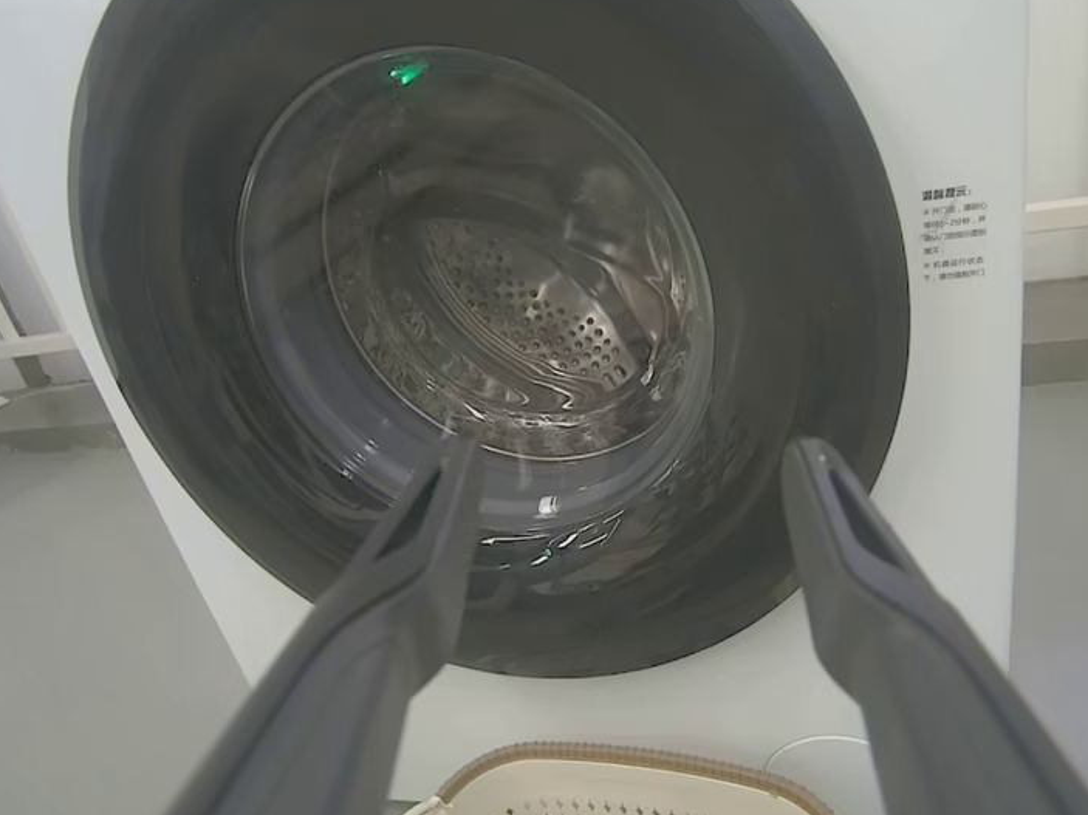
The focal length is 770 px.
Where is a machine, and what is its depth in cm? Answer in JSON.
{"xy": [483, 84], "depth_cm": 39.1}
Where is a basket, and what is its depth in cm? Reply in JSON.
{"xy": [553, 803], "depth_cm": 54.4}
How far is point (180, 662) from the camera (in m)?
0.87
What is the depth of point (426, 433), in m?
0.51
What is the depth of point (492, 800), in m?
0.54
